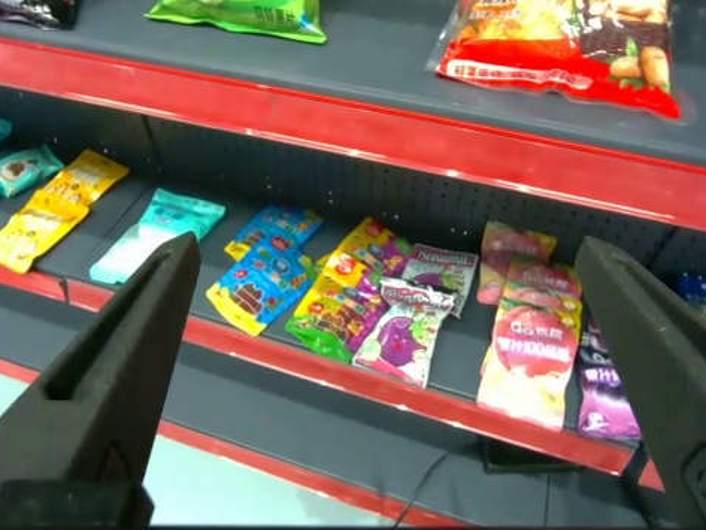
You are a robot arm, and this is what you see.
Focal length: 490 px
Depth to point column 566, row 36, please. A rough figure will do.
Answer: About 35 cm.
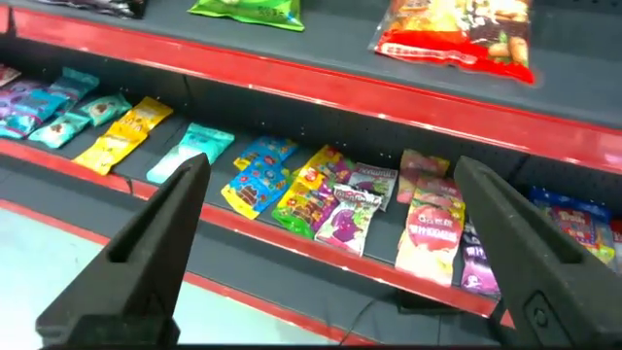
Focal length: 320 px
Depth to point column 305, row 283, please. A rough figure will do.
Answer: About 99 cm.
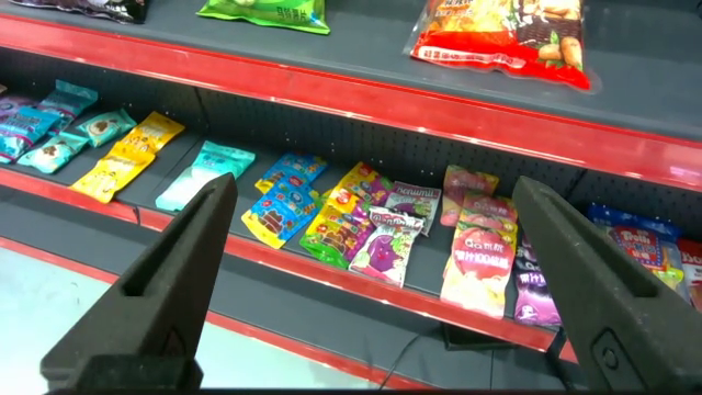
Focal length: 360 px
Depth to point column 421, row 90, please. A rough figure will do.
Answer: About 35 cm.
